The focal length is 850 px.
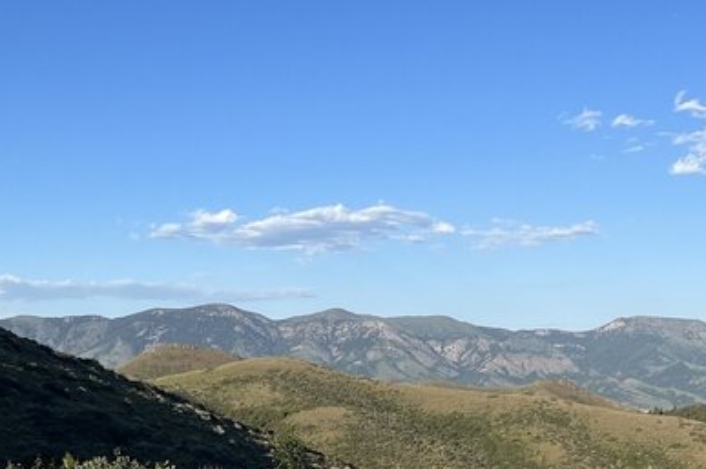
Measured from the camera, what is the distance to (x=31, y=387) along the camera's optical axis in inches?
1584

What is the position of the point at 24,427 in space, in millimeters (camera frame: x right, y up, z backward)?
(-11729, -7000, -33851)

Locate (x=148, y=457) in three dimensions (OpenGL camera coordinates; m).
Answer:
(-7.86, -8.80, -36.09)

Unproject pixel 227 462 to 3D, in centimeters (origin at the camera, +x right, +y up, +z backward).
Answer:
(-545, -1033, -4070)

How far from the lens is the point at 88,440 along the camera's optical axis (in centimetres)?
3542

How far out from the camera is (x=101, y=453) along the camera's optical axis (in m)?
33.9

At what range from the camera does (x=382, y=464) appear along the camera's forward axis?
7210cm

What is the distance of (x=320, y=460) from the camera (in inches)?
2075

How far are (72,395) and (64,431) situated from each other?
24.9ft

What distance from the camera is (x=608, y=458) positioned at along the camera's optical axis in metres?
77.3

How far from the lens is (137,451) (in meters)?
36.6

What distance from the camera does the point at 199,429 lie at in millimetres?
48607

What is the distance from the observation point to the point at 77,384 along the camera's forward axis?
4687 cm
